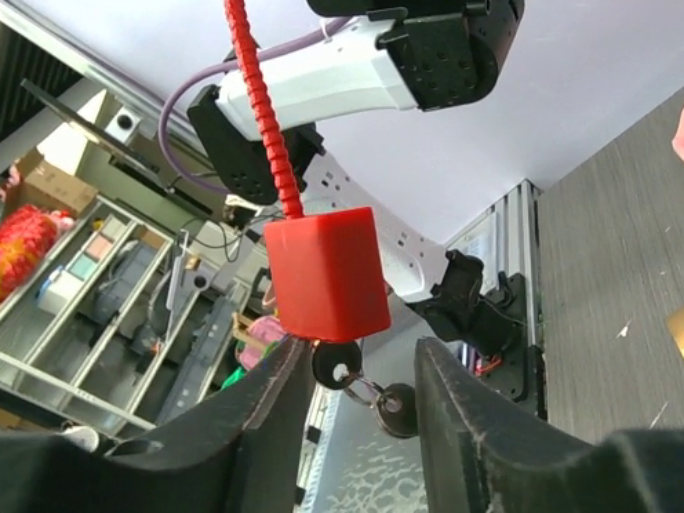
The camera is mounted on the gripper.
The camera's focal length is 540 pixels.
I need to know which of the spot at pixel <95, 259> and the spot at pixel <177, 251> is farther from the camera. the spot at pixel <95, 259>
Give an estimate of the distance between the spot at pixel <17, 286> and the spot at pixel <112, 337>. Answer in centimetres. ~70.6 centimeters
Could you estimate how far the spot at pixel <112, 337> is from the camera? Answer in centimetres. ~397.0 centimeters
